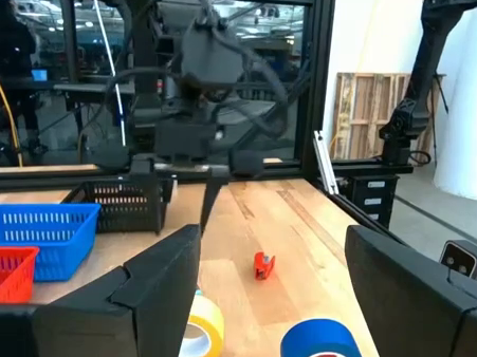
Q: Give the distance from the end effector fingertips to the blue tape roll at 317,336. (in centimeters)
A: 19 cm.
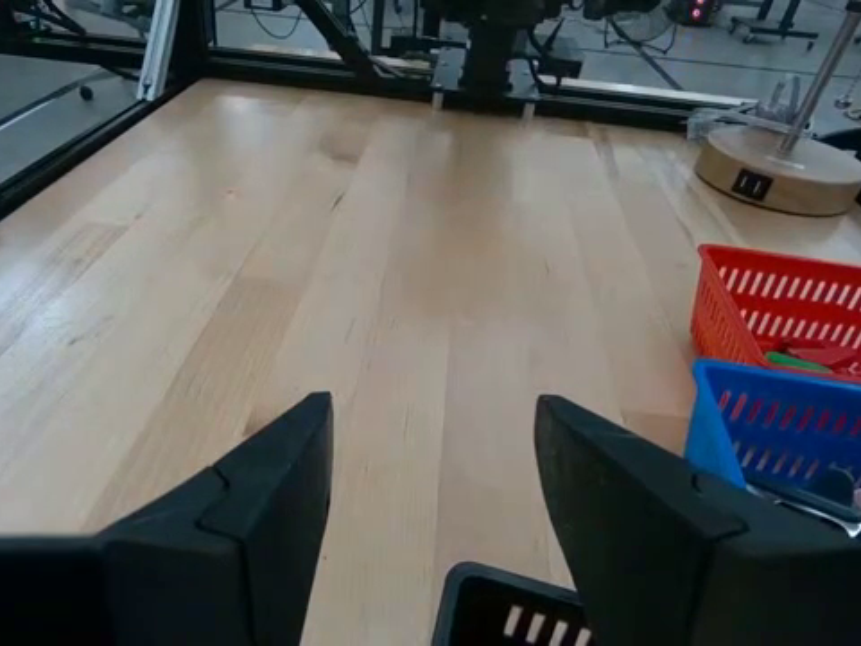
Q: Give the distance from the end effector fingertips to the blue basket at 784,424. (in centimeters)
A: 23 cm.
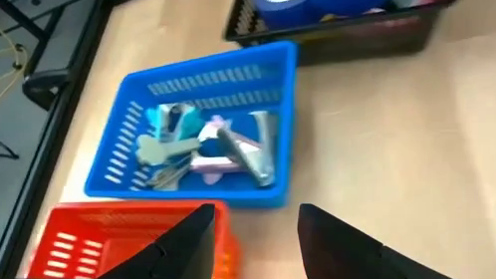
Q: Give the distance from the end effector fingertips to the red basket at 98,233. (in centimeters)
A: 20 cm.
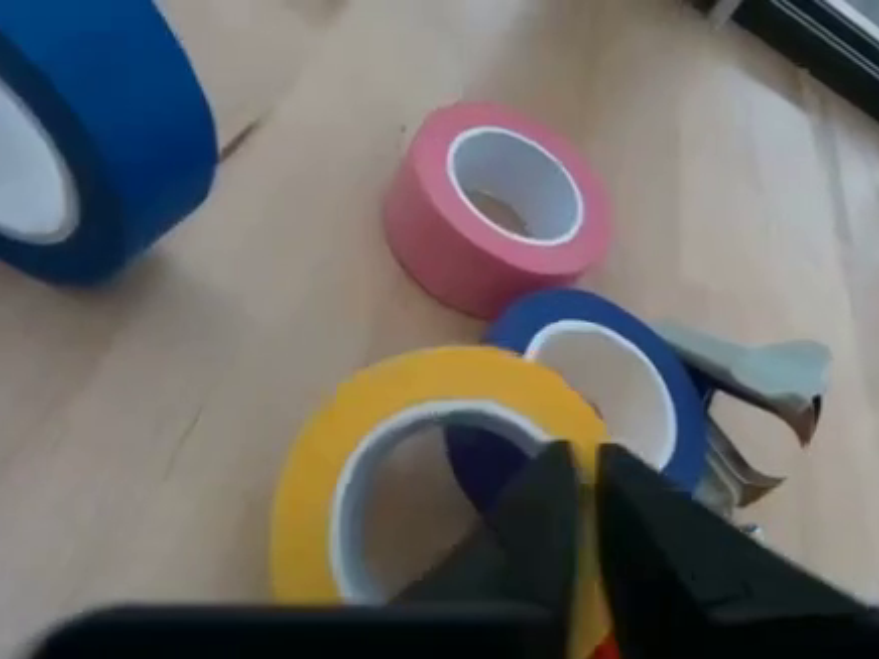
Q: Give the distance from the end effector fingertips to the blue tape roll at 53,132. (in centimeters)
A: 10 cm.
